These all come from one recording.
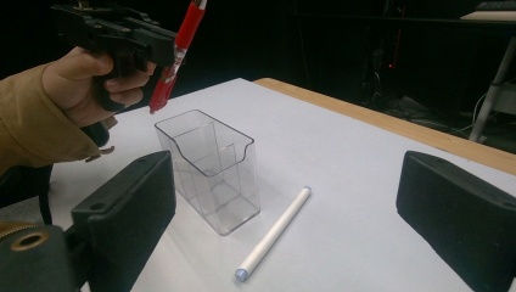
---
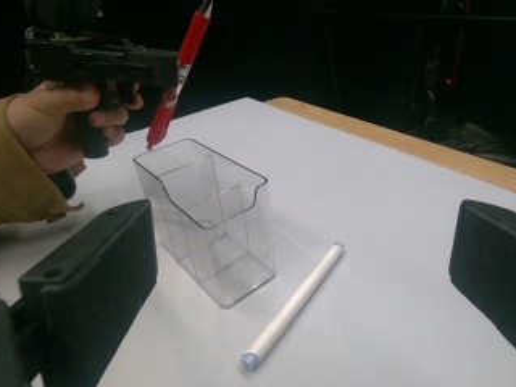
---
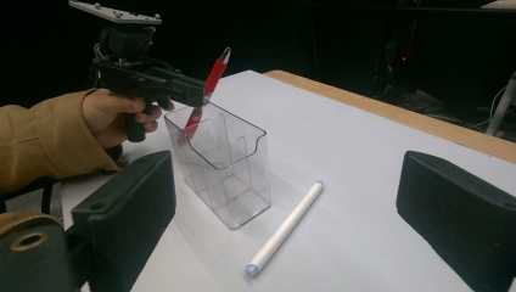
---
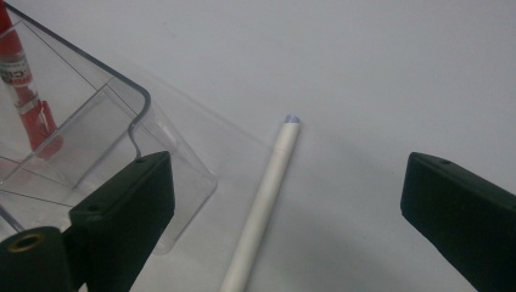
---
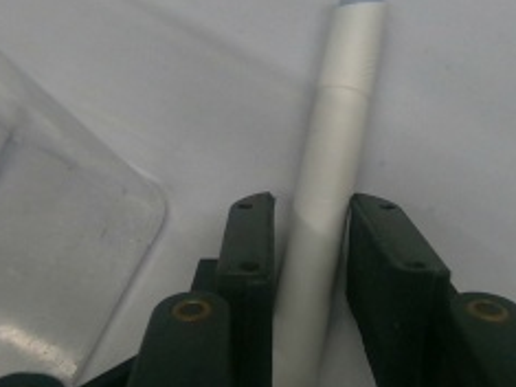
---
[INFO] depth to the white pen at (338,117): 114 mm
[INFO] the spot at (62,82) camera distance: 120 mm
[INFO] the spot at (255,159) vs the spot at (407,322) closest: the spot at (407,322)
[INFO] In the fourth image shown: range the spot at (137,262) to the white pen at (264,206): 110 mm
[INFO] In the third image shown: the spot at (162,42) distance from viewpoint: 1136 mm
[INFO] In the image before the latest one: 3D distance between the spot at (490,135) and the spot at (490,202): 161 mm
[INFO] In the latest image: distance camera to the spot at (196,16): 124 mm
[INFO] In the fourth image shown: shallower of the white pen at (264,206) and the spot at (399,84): the white pen at (264,206)
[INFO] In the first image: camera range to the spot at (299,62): 1727 mm
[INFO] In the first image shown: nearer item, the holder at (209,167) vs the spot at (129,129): the holder at (209,167)
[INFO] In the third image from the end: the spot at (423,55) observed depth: 1859 mm
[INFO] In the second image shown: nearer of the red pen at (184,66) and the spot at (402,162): the red pen at (184,66)
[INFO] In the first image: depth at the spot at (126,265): 66 mm
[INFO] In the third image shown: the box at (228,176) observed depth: 252 mm
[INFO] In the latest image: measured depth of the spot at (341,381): 108 mm
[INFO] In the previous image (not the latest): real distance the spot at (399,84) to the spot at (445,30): 72 mm
